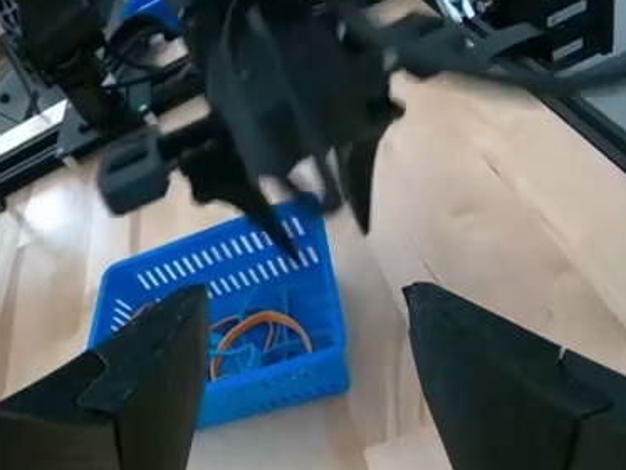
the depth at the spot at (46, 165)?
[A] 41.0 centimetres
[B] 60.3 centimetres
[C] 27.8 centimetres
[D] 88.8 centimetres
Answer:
B
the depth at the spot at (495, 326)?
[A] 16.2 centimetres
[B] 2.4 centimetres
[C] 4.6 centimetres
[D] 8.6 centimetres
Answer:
D
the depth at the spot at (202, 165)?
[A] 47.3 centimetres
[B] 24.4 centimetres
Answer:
B
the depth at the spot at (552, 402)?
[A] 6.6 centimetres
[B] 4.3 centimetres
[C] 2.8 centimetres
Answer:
A
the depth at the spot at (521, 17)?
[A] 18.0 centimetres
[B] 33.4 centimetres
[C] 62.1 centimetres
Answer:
C
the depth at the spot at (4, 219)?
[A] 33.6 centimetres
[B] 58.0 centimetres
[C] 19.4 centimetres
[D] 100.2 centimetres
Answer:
B
